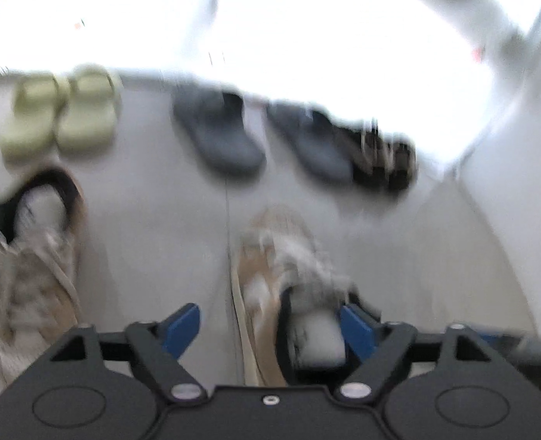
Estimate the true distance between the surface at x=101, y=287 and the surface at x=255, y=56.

50.8 centimetres

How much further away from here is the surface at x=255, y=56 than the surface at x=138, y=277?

26.0 centimetres

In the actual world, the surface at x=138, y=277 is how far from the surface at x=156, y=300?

3.1 centimetres

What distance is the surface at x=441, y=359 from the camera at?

6.5 centimetres

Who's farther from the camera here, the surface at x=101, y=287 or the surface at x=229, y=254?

The surface at x=229, y=254

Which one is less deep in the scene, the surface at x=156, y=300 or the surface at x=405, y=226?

The surface at x=156, y=300

